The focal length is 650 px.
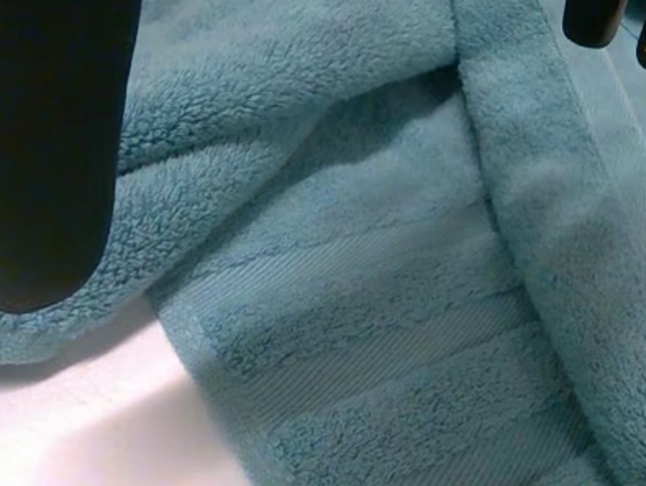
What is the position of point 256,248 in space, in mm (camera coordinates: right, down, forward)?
(-19, 2, 194)

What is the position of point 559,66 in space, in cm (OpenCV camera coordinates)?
(7.9, -5.9, 20.6)

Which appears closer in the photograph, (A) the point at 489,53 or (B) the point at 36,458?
(B) the point at 36,458

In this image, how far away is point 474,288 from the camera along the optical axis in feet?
0.62

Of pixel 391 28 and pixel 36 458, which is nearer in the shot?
pixel 36 458

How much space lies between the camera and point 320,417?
0.518ft

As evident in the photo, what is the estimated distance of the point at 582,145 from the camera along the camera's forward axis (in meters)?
0.19

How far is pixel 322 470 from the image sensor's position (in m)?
0.15

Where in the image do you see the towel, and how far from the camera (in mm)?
(418, 373), 168 mm

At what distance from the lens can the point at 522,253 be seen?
18.7cm

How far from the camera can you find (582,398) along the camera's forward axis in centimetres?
15.9

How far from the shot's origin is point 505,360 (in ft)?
0.57

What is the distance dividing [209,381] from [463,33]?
0.15m

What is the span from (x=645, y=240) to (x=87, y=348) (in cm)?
15.1

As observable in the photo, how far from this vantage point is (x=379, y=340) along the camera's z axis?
0.17 meters

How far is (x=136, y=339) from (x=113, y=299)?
12 millimetres

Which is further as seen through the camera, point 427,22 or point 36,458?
point 427,22

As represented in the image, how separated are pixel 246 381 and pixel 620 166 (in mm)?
123
